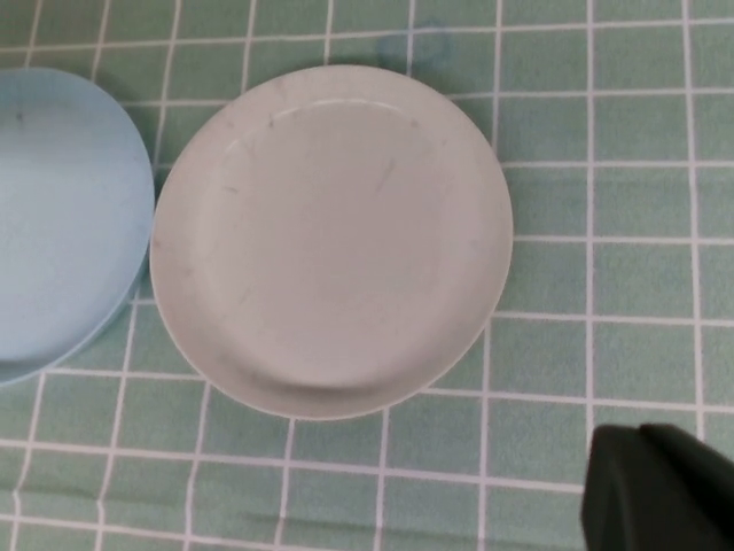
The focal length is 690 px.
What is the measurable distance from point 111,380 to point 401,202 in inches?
7.40

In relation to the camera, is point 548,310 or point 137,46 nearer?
point 548,310

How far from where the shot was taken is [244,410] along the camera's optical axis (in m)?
0.37

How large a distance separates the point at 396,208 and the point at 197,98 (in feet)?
0.47

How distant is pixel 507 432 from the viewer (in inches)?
13.54

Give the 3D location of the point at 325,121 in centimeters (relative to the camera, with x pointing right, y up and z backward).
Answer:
(-1.9, 9.4, -39.8)

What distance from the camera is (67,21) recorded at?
44.7cm

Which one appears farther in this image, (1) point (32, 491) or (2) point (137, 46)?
(2) point (137, 46)

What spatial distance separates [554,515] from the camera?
1.088ft

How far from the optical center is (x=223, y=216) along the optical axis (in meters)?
0.39

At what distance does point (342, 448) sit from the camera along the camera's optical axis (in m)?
0.35

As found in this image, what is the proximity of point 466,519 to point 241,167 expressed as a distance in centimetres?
22.6

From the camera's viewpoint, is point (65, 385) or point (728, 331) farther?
point (65, 385)

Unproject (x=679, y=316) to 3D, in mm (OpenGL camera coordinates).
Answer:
(159, -16, -345)

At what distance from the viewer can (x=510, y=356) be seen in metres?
0.35

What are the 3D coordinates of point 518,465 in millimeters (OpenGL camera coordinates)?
(78, -88, -339)

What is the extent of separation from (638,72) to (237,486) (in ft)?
1.00

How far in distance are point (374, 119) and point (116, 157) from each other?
0.15 metres

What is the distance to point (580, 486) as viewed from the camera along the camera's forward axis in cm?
33.3

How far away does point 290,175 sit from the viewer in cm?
39.3

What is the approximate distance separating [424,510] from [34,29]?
381 millimetres
